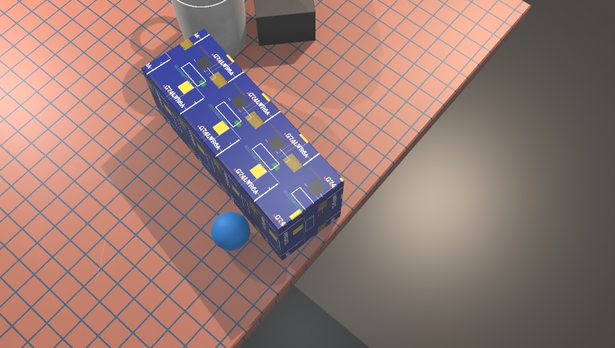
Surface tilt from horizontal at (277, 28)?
90 degrees
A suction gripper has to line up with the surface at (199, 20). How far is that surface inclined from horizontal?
89 degrees
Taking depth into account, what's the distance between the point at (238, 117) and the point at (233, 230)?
0.121 meters
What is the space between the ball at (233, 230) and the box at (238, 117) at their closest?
0.005 meters
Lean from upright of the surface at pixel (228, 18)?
1 degree
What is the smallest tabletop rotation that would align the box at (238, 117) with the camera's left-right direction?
51 degrees
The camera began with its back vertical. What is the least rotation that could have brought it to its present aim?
65 degrees
